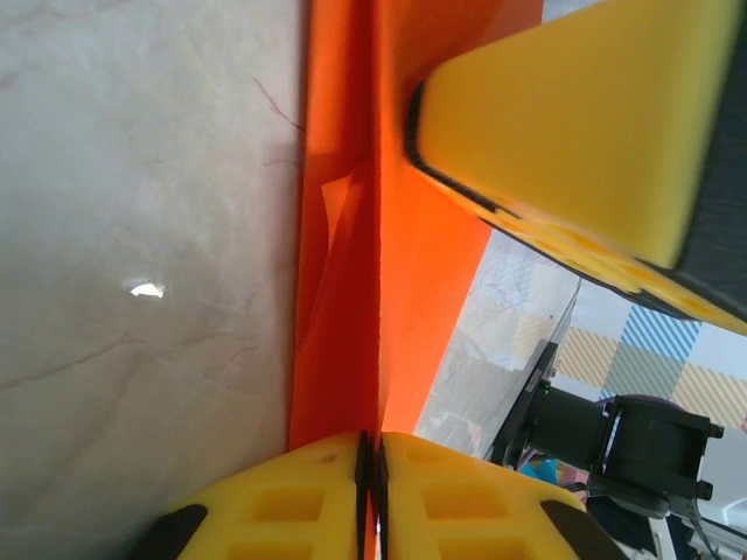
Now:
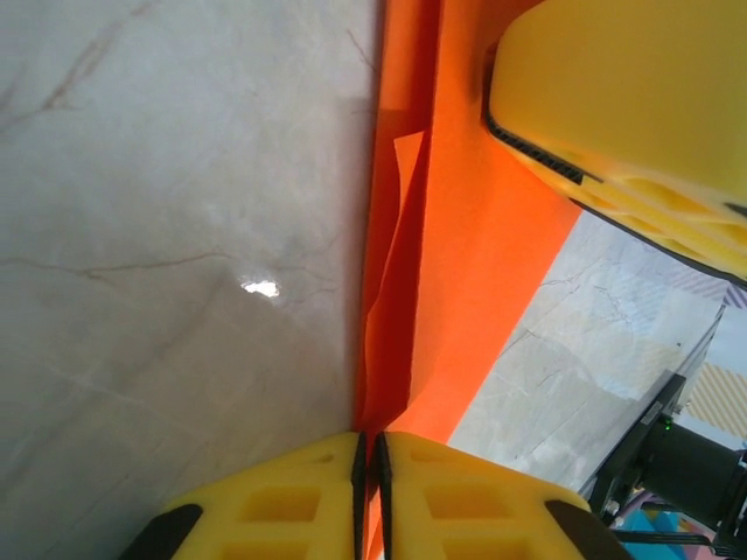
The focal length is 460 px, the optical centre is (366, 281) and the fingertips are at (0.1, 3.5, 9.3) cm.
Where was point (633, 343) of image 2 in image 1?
[518, 324]
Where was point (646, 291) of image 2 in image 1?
[526, 280]
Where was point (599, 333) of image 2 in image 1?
[492, 323]
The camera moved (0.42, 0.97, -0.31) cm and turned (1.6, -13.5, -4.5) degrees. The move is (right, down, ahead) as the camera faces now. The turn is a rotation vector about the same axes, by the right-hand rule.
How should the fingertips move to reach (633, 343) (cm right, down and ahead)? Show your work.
Match in image 1: (518, 324)
Lens distortion: small
With the camera's turn undone = (518, 324) rotated by (-1.6, 13.5, 4.5) degrees = (647, 361)
Disparity in y = 361 - 343 = 18 px
Pixels from centre = 361 - 281 = 80 px
Depth = (focal length · move down - pixels from centre · move ahead) / disparity = (460 · 0.97 - 80 · (-0.31)) / 18 = (446.2 - (-24.8)) / 18 = 471 / 18 = 26.2 cm
Right of the camera = (x - centre x) · depth / focal length = (633 - 366) · 26.2 / 460 = 15.2 cm
Down from the camera = (y - centre y) · depth / focal length = (343 - 281) · 26.2 / 460 = 3.5 cm
From the fingertips = (right, down, depth) - fingertips = (15.2, 3.5, 26.2) - (0.1, 3.5, 9.3) = (15.1, 0.0, 16.9) cm
If I closed now, would that point be between the fingertips? no
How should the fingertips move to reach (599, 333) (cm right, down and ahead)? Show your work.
Match in image 1: (492, 323)
Lens distortion: small
With the camera's turn undone = (492, 323) rotated by (-1.6, 13.5, 4.5) degrees = (615, 356)
Disparity in y = 356 - 333 = 23 px
Pixels from centre = 356 - 281 = 75 px
Depth = (focal length · move down - pixels from centre · move ahead) / disparity = (460 · 0.97 - 75 · (-0.31)) / 23 = (446.2 - (-23.25)) / 23 = 469.45 / 23 = 20.4 cm
Right of the camera = (x - centre x) · depth / focal length = (599 - 366) · 20.4 / 460 = 10.3 cm
Down from the camera = (y - centre y) · depth / focal length = (333 - 281) · 20.4 / 460 = 2.3 cm
From the fingertips = (right, down, depth) - fingertips = (10.3, 2.3, 20.4) - (0.1, 3.5, 9.3) = (10.2, -1.2, 11.1) cm
If I closed now, would that point be between the fingertips? no
